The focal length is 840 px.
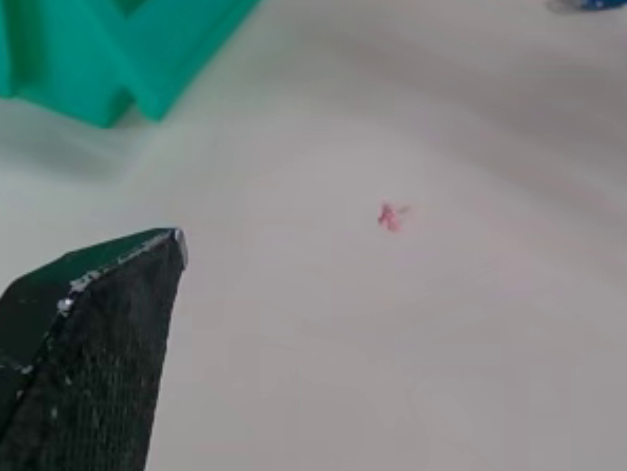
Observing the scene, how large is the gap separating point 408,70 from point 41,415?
28.3 cm

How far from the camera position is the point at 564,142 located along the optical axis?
0.315 meters

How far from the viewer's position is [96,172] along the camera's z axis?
0.905ft

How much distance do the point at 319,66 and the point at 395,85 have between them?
0.101 feet

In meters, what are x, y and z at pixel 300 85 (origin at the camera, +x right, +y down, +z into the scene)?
(-0.004, -0.057, 0.318)

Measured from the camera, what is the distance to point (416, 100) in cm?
32.0

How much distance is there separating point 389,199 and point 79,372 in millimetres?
215

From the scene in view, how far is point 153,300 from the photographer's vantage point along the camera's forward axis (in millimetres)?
96

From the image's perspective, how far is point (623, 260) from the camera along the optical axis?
0.902 ft

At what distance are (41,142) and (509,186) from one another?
0.160 metres

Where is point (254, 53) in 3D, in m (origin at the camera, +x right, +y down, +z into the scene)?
(-0.023, -0.071, 0.327)

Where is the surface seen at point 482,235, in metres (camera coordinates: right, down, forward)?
(0.057, 0.000, 0.276)

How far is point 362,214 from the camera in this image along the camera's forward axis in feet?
0.909

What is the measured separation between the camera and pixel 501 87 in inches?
13.11

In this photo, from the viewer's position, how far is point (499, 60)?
34.7cm

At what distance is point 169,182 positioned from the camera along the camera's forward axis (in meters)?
0.277

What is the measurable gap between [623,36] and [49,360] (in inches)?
14.25
